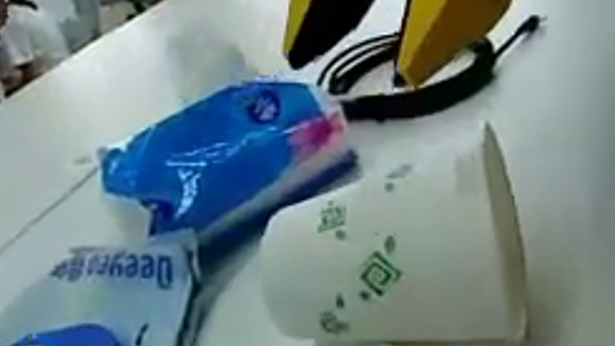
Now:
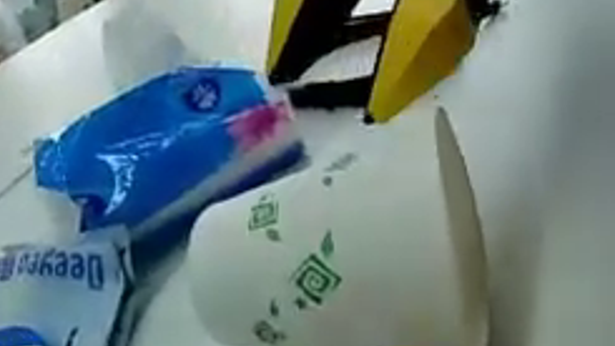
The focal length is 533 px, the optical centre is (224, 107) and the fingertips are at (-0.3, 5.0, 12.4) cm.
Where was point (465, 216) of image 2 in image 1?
[507, 218]
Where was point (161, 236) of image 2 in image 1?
[227, 238]
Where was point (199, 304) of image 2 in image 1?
[269, 300]
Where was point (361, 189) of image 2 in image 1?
[418, 195]
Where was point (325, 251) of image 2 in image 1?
[387, 249]
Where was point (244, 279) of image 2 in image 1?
[313, 275]
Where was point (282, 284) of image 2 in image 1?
[348, 279]
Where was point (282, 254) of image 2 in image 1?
[348, 252]
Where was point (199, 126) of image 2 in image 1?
[261, 136]
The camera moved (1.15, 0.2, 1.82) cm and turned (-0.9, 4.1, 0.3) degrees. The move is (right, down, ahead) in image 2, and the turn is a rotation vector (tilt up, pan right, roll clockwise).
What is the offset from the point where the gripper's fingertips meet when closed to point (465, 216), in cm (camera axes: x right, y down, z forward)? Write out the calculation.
Match in image 1: (507, 218)
Lens distortion: too large to triangulate
Depth by eye ≈ 14.2 cm
Right of the camera ≈ 7.0 cm
Down from the camera ≈ 3.2 cm
Offset = (right, down, depth) − fingertips = (7.0, 3.2, 14.2) − (-0.3, 5.0, 12.4) = (7.3, -1.8, 1.8) cm
Is that point where the fingertips would close? no
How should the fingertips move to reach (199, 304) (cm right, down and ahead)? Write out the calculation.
Match in image 1: (269, 300)
Lens distortion: too large to triangulate
Depth by eye ≈ 15.9 cm
Right of the camera ≈ -0.8 cm
Down from the camera ≈ 6.2 cm
Offset = (right, down, depth) − fingertips = (-0.8, 6.2, 15.9) − (-0.3, 5.0, 12.4) = (-0.5, 1.2, 3.5) cm
Is that point where the fingertips would close? no
